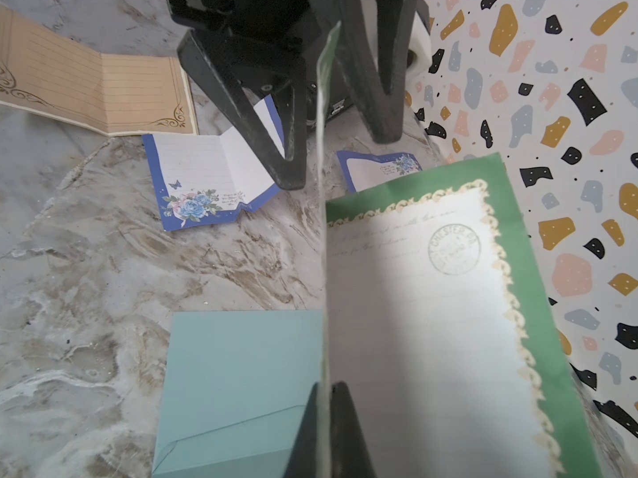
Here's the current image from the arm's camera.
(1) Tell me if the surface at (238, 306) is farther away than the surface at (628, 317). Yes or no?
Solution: no
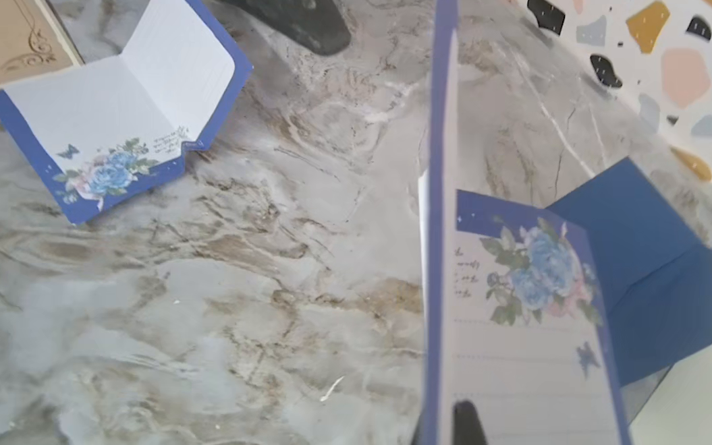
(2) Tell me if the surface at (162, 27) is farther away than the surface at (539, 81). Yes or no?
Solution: no
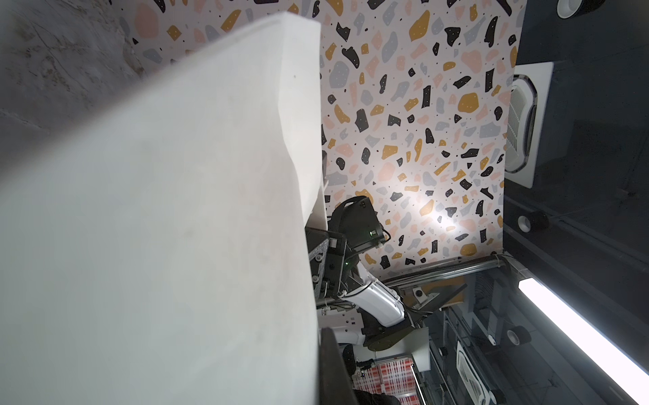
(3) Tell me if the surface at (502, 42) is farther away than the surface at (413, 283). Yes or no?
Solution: no
